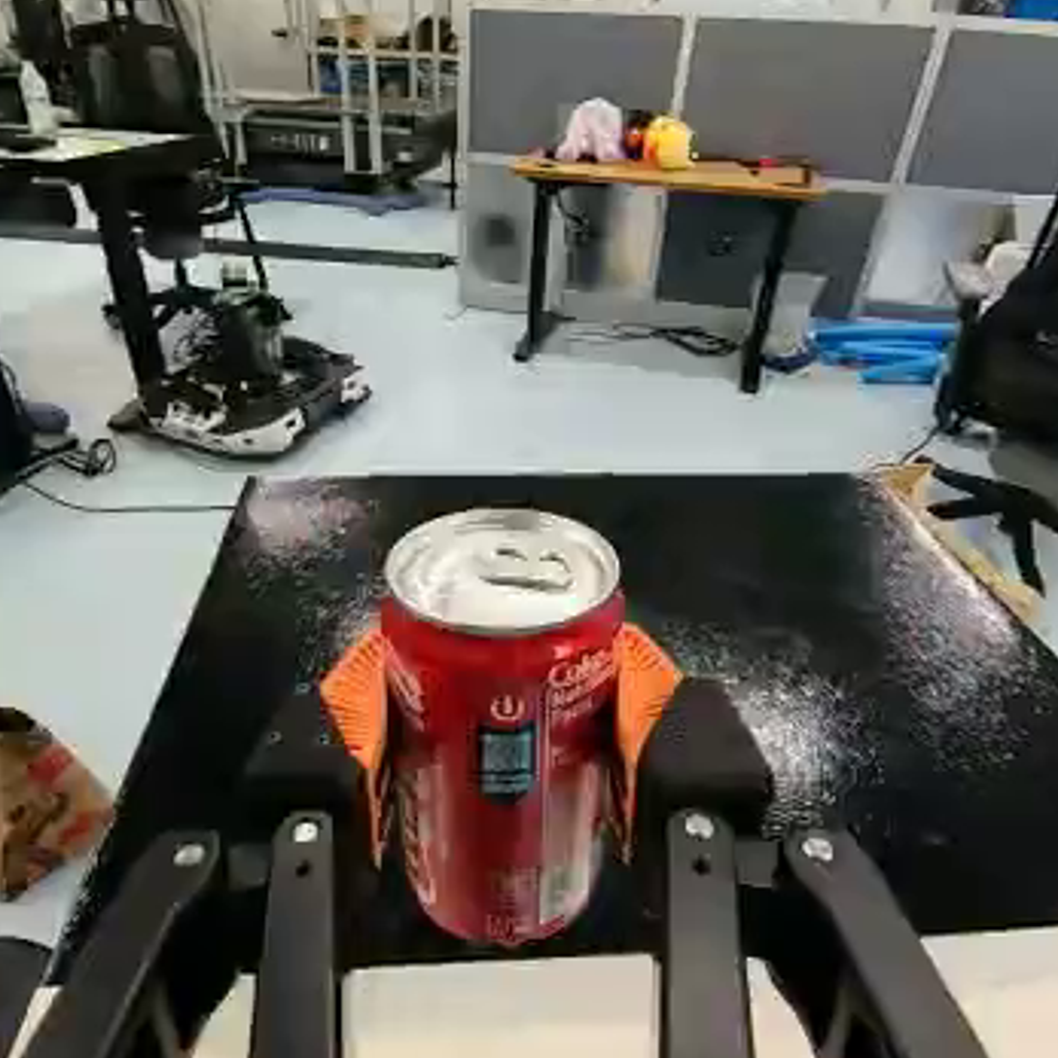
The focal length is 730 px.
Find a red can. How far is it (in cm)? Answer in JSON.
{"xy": [504, 599], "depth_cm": 15.7}
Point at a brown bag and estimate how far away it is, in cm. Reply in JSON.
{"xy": [22, 806], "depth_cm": 98.1}
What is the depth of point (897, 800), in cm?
31.2
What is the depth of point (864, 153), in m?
2.720
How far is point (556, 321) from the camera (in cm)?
323.1
